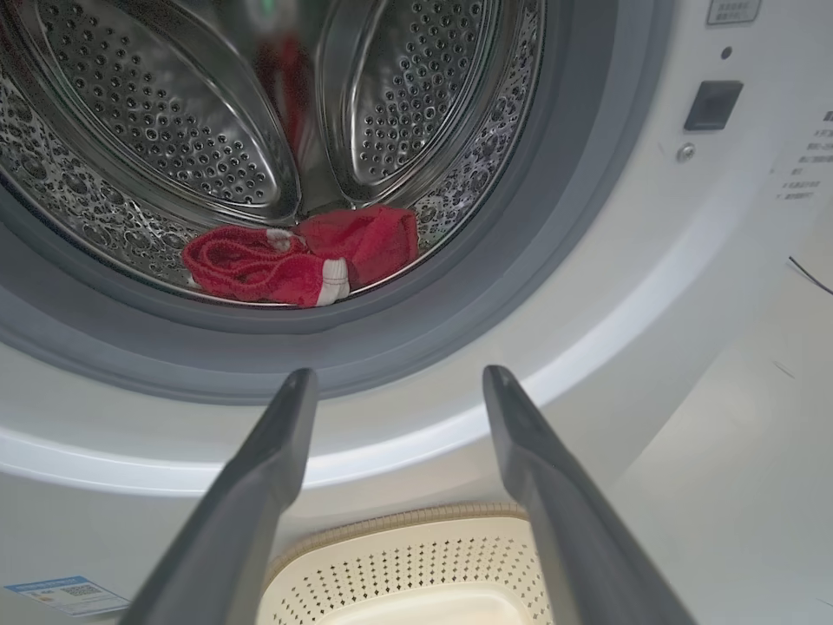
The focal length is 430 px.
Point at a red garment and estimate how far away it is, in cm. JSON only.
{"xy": [347, 248], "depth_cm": 29.0}
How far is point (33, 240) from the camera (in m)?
0.201
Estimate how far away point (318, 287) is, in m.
0.281
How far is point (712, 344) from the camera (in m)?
0.280
